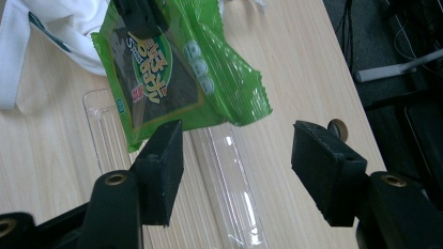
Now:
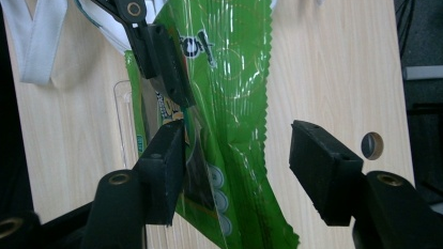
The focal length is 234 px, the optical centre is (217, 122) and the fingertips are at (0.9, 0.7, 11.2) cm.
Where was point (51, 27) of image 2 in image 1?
[15, 51]
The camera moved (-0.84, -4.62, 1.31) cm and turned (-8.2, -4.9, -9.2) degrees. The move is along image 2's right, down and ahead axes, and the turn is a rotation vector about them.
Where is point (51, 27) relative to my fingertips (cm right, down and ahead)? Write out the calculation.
In image 1: (15, 51)
Lens distortion: small
Corrected for the turn = (15, 51) rotated by (8.2, 4.9, 9.2) degrees = (52, -12)
Shift in y = -12 - 27 = -39 px
Pixels from centre = -12 - 122 = -134 px
Depth = (focal length * move down - pixels from centre * move ahead) / shift = (234 * (-4.62) - (-134) * 1.31) / (-39) = (-1081.08 - (-175.54)) / (-39) = -905.54 / (-39) = 23.2 cm
Right of the camera ~ -16.7 cm
Down from the camera ~ -9.6 cm
From the fingertips = (right, down, depth) - fingertips = (-16.7, -9.6, 23.2) - (0.9, 0.7, 11.2) = (-17.6, -10.3, 12.0) cm
Between the fingers? no
